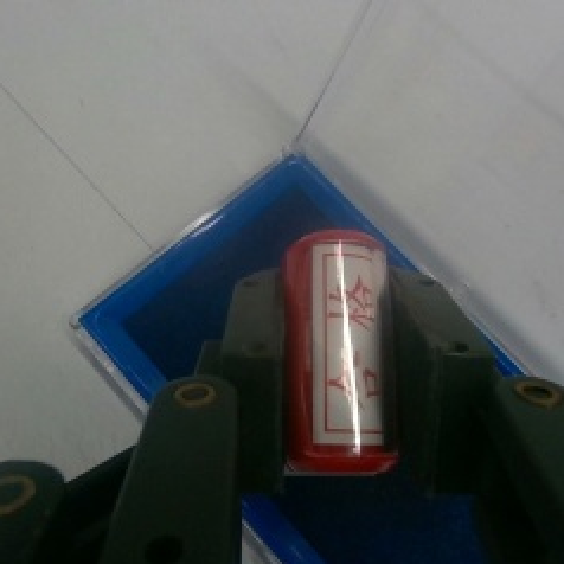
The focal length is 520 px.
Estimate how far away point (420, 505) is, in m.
0.134
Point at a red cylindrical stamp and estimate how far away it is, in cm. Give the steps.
Pixel: (340, 389)
Edges: (336, 230), (342, 472)
Span in the image = sqrt((342 - 336)^2 + (472 - 230)^2) = 242 px
Actual span ≈ 4.2 cm
Distance = focal length * actual span / span in the image = 520 * 4.2 / 242 = 9.0 cm
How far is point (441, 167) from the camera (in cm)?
18.2
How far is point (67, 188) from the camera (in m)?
0.168
